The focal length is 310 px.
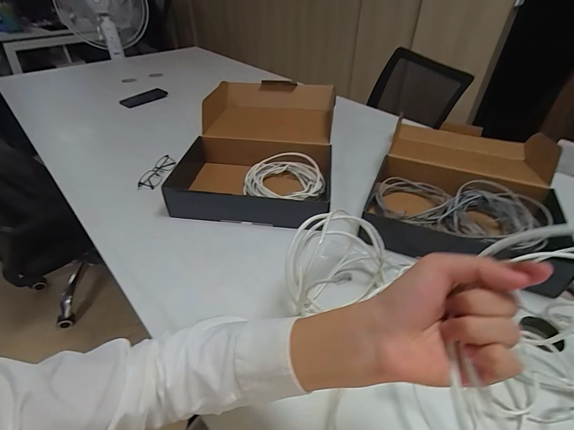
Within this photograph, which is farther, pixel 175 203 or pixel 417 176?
pixel 417 176

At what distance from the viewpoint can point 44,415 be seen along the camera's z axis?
0.755ft

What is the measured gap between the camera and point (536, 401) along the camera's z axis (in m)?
0.400

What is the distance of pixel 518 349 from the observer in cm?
45.8

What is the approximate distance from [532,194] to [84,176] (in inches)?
66.46

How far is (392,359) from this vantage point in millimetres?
214

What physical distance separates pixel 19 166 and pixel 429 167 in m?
1.242

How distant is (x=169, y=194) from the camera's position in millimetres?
634

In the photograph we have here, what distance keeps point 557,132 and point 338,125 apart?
1.222m

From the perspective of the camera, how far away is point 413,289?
0.221 meters

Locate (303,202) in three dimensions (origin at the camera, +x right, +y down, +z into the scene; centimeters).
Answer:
(3.1, -2.3, 60.6)

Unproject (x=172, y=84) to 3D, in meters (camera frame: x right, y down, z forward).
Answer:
(-0.449, -0.511, 1.227)

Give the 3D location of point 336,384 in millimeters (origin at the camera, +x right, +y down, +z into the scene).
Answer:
(39, 134, 249)

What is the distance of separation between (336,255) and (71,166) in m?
1.443

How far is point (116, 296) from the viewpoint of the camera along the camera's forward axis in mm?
1547

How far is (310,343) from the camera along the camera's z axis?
25.5 centimetres

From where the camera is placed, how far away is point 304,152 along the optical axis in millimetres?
767

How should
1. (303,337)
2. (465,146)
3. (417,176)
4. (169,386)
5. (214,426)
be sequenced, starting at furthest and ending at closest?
(465,146) → (417,176) → (214,426) → (169,386) → (303,337)

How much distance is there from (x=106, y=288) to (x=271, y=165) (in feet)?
3.975

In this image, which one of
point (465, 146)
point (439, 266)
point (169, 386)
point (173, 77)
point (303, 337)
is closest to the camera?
point (439, 266)

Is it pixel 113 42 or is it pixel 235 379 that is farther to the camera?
pixel 113 42

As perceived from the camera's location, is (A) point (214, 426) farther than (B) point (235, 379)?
Yes

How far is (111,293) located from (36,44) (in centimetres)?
178.0
